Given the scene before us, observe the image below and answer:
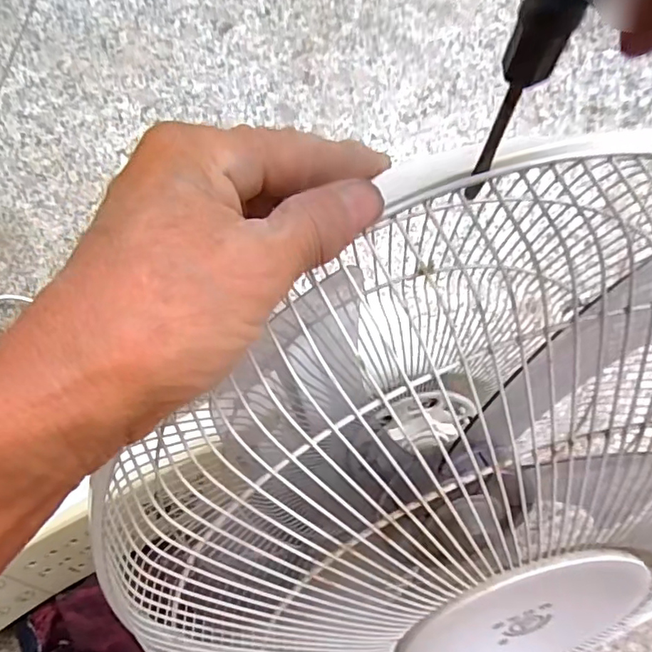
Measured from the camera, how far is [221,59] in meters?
0.521

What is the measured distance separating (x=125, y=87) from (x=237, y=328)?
0.457 meters

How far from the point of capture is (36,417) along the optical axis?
0.115 m

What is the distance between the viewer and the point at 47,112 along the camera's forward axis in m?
0.487

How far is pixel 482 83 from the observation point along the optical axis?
1.845 ft

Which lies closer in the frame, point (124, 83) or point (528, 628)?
point (528, 628)

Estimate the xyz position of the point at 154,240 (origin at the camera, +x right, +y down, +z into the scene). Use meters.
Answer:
(-0.044, -0.021, 0.131)

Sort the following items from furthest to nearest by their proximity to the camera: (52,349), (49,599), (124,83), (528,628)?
(124,83), (49,599), (528,628), (52,349)

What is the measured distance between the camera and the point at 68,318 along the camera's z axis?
0.122m

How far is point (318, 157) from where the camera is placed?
0.179 m

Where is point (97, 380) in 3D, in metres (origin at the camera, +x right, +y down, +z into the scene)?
(-0.057, 0.014, 0.121)

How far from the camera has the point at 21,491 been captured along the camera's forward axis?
4.72 inches

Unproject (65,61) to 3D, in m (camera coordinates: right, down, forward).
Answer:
(-0.247, -0.243, 0.496)

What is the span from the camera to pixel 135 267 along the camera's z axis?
5.01 inches

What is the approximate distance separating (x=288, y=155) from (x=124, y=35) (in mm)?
442

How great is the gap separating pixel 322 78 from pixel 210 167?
431 mm

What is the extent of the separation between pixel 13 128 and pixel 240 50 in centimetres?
22.4

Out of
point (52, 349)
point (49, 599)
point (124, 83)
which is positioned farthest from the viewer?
point (124, 83)

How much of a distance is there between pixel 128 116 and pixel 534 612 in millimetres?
509

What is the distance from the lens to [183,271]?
0.433ft

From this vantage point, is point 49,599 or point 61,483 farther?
point 49,599

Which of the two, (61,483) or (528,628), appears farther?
(528,628)

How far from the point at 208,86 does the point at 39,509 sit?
0.473 m
